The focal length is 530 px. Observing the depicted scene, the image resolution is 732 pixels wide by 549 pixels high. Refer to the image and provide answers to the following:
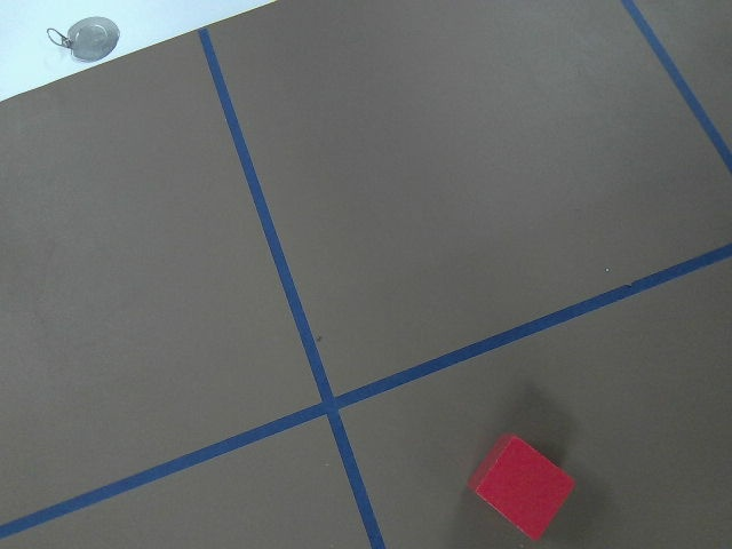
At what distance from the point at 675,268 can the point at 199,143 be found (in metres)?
0.441

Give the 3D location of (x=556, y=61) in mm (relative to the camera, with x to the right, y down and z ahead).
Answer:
(181, -205, 505)

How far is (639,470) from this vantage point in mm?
408

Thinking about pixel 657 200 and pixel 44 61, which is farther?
pixel 44 61

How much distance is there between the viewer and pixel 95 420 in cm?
44.5

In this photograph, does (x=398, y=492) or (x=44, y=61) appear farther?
(x=44, y=61)

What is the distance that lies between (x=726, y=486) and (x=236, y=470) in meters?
0.380

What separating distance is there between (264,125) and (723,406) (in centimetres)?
46.1

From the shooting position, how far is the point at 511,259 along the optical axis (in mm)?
458

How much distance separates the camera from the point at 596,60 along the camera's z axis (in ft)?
1.648

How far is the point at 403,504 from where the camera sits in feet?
1.356

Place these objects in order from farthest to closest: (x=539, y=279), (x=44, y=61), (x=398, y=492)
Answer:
(x=44, y=61) → (x=539, y=279) → (x=398, y=492)

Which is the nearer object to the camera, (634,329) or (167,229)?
(634,329)

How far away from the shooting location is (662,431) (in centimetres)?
41.4

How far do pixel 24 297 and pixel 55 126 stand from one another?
17.4cm

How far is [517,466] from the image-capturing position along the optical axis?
369mm

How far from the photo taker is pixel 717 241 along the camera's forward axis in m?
0.450

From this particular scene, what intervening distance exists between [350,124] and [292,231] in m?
0.118

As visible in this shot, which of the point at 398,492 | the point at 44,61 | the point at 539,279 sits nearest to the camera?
the point at 398,492

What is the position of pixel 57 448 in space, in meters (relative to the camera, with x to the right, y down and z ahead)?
(-0.257, 0.144, 0.441)

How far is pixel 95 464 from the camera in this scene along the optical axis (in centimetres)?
43.6

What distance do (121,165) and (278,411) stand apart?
279 millimetres

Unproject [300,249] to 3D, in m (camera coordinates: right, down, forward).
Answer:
(-0.059, -0.024, 0.474)
